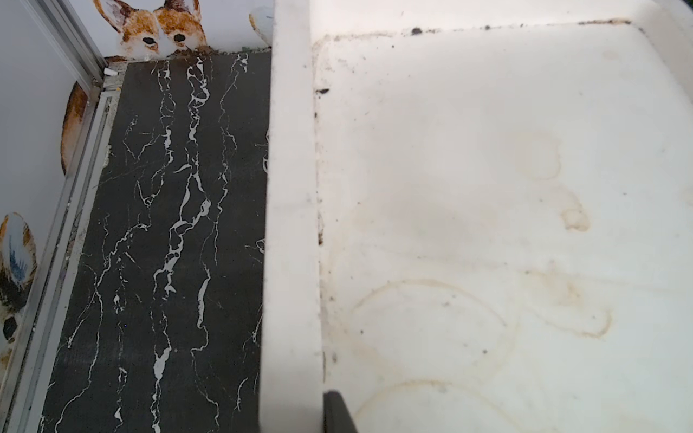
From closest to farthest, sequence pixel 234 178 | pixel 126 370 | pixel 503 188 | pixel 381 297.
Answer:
pixel 381 297, pixel 503 188, pixel 126 370, pixel 234 178

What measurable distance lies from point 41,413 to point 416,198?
39.8cm

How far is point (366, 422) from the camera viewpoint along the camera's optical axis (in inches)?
4.09

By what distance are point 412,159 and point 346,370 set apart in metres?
0.075

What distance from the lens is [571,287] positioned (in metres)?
0.128

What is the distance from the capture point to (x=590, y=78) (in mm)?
173

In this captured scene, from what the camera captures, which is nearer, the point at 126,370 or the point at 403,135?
the point at 403,135

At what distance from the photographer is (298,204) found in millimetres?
101

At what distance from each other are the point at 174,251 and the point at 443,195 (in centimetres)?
33.8

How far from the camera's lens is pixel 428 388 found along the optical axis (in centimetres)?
11.0

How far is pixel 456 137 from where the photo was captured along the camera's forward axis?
15.0 centimetres

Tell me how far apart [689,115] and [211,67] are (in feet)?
1.639

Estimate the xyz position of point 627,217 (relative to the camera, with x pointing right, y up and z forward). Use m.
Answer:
(0.096, 0.000, 0.142)

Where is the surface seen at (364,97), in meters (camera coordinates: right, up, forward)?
(0.006, 0.047, 0.153)

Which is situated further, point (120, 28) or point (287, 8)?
point (120, 28)

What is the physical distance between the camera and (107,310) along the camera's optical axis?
0.352 metres

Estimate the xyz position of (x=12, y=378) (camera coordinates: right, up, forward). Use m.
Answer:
(-0.356, -0.163, 0.345)

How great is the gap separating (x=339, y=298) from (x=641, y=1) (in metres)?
0.191

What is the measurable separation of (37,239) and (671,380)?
0.561 meters

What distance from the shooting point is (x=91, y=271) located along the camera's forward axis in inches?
14.47

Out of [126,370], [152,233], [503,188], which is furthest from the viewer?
[152,233]

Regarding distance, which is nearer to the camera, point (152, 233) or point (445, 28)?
point (445, 28)

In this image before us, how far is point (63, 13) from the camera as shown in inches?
16.86
